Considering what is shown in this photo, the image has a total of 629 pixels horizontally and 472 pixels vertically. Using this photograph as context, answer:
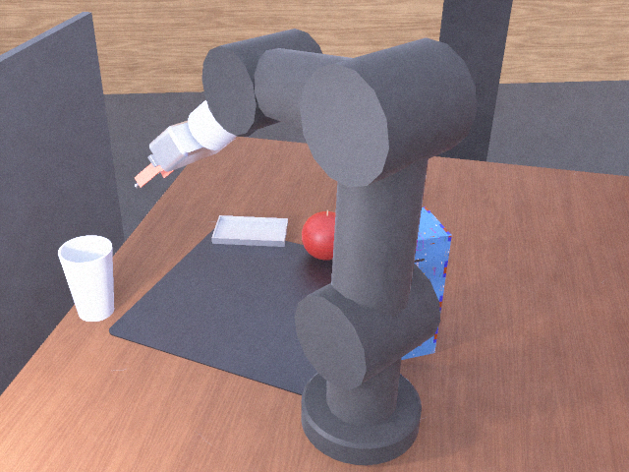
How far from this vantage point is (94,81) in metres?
1.559

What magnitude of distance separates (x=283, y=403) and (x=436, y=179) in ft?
2.255

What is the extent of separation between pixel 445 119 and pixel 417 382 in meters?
0.425

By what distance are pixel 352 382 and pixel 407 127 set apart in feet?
0.948

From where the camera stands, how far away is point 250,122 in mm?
850

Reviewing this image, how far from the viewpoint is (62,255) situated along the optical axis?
3.220 feet

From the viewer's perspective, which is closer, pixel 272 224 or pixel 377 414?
pixel 377 414

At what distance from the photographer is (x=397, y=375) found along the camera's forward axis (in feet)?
2.614

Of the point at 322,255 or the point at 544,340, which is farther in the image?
the point at 322,255

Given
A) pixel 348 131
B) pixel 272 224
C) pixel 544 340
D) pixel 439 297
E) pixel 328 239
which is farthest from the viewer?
pixel 272 224

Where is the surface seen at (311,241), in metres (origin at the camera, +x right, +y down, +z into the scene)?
(-0.005, 0.009, 1.123)

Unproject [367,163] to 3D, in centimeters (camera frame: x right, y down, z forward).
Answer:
(4.5, -6.2, 60.4)

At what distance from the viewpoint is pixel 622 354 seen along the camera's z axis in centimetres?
97.9

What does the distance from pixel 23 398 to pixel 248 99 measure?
468 mm

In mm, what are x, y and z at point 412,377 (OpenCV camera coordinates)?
(129, 187, 932)

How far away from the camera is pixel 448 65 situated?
2.048 ft

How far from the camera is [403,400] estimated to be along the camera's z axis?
84.4cm

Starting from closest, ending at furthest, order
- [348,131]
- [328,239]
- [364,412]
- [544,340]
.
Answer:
[348,131], [364,412], [544,340], [328,239]

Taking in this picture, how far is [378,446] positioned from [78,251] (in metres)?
0.515

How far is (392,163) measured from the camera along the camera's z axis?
597 millimetres

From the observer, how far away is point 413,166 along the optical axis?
638 millimetres

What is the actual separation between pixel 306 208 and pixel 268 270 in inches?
8.45

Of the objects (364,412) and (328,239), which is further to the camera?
(328,239)
